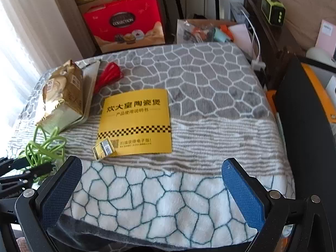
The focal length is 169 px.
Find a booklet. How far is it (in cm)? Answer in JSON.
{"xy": [137, 124], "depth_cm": 26.2}
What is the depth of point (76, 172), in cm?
9.4
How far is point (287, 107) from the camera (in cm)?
23.7
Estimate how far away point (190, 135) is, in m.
0.239
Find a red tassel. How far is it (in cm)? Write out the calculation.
Location: (109, 74)
Endpoints: (95, 83), (120, 67)
Apparent span = sqrt((120 - 95)^2 + (83 - 67)^2) = 30 px
True span: about 6.4 cm
Depth = focal length * true span / apparent span = 169 * 6.4 / 30 = 36.1 cm
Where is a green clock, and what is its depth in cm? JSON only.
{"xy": [272, 8], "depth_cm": 37.4}
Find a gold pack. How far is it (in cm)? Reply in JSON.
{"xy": [66, 96], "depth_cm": 26.0}
